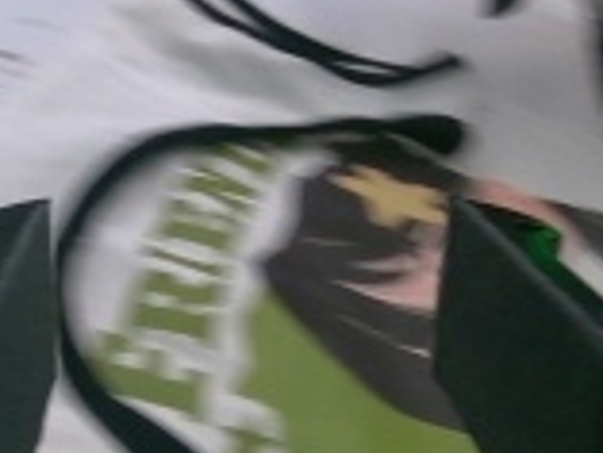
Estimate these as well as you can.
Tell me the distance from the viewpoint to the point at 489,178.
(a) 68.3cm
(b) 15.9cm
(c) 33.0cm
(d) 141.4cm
(c)
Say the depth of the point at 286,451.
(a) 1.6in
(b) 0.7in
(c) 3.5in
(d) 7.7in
(d)
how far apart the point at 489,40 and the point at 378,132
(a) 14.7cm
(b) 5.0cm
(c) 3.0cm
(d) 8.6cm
(a)
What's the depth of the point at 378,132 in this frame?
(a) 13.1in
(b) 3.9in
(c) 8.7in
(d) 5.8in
(a)
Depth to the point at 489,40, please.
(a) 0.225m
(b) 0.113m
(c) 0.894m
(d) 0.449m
(d)
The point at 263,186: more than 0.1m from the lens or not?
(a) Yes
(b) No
(a)
